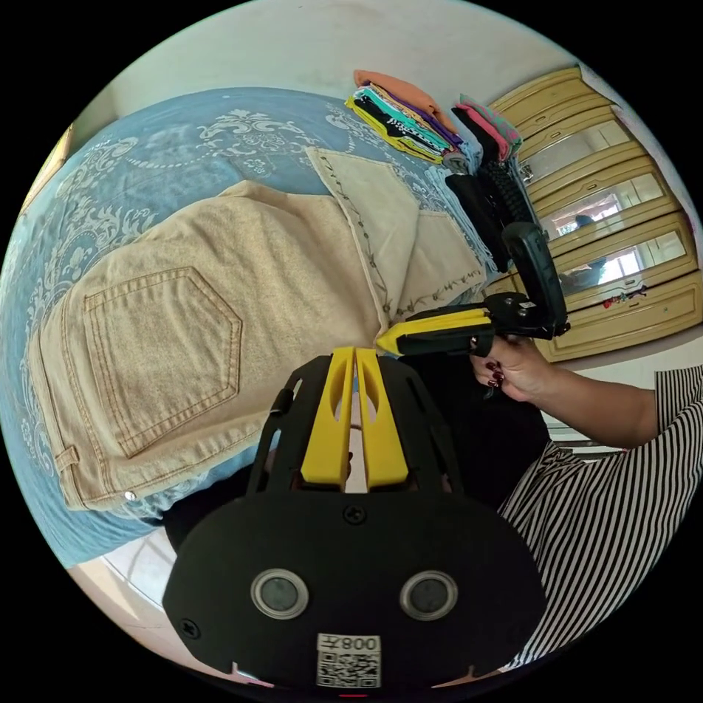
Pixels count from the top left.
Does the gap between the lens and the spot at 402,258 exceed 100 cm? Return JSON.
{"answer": false}

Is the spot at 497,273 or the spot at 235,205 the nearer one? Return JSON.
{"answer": "spot at 235,205"}

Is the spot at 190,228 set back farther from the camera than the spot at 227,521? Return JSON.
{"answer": true}

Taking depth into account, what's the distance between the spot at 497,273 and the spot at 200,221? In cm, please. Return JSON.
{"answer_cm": 101.6}

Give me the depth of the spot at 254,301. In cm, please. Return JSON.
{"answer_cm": 27.3}

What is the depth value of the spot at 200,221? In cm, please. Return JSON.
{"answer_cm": 23.6}

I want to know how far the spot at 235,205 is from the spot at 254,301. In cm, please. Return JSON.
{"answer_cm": 16.8}

